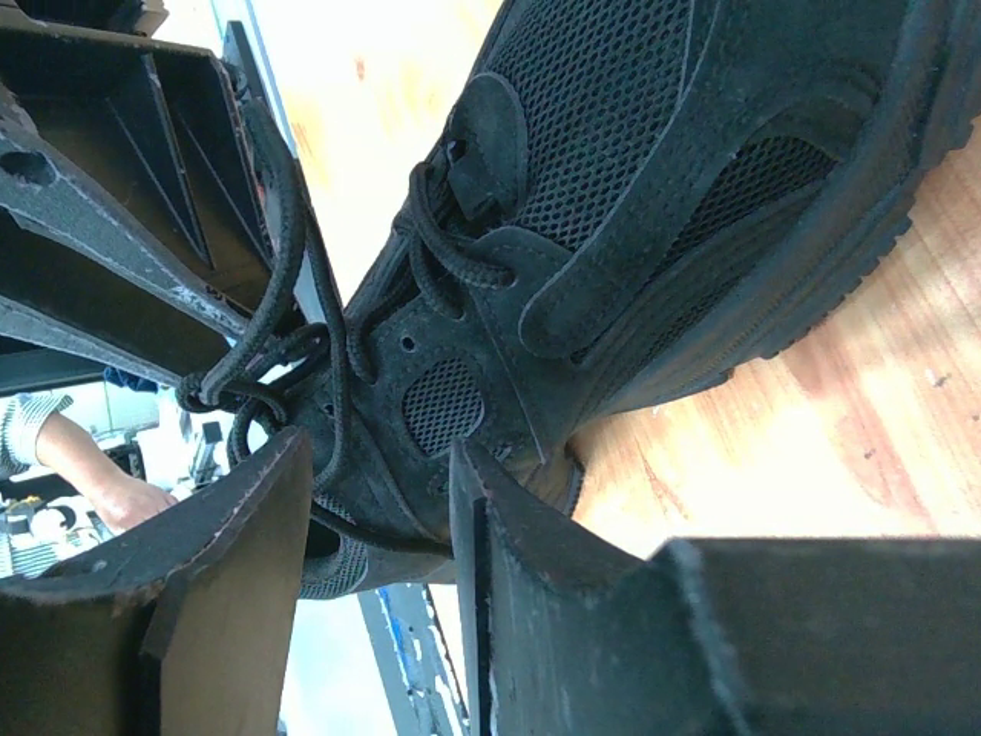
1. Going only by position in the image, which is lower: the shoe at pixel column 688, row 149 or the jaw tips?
the jaw tips
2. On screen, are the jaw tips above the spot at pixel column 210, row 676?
yes
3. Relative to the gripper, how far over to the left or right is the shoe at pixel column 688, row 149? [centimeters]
5.3 centimeters to the right
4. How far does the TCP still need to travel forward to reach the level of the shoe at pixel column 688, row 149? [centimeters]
1.5 centimeters
